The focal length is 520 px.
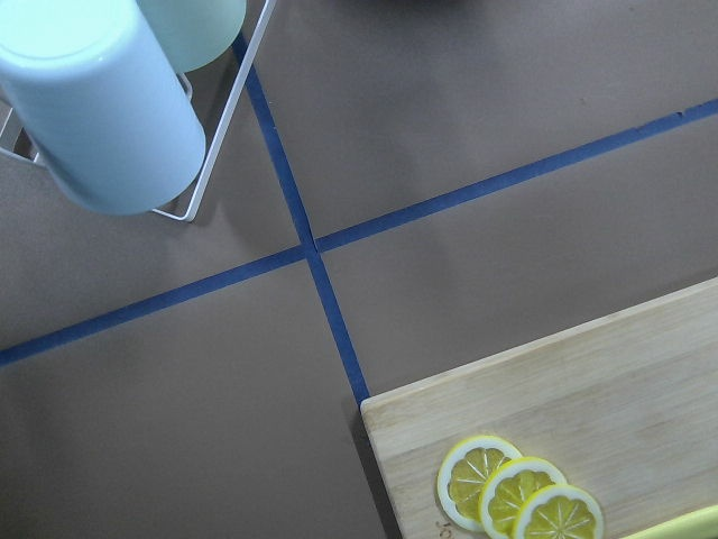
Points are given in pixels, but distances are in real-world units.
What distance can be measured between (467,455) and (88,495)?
24.8 cm

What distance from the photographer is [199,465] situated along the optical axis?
342 mm

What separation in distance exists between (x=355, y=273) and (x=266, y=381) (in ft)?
0.302

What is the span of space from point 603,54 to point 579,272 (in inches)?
5.85

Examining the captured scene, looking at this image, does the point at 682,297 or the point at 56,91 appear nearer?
the point at 56,91

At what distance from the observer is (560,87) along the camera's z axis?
0.352 metres

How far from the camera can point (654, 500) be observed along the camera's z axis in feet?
1.079

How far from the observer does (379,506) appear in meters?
0.342

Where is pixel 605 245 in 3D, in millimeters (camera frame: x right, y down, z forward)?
(164, -18, 349)

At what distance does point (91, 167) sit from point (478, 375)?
24.5cm

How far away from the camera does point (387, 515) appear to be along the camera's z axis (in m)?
0.342

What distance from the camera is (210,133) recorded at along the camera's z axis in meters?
0.349

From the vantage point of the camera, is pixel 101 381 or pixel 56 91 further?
pixel 101 381

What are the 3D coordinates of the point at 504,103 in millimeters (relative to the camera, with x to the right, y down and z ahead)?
(97, -113, 351)

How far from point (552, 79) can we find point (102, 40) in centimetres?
27.9

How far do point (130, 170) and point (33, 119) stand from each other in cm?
4.1

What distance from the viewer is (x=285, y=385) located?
13.56 inches

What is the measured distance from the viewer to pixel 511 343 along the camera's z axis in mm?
346

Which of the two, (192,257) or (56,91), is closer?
(56,91)

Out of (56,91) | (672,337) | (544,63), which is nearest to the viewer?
(56,91)

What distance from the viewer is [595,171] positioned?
0.351 metres

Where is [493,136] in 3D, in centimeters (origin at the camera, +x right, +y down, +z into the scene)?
(9.0, -9.1, 35.1)

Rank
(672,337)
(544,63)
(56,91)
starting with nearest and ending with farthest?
(56,91) < (672,337) < (544,63)
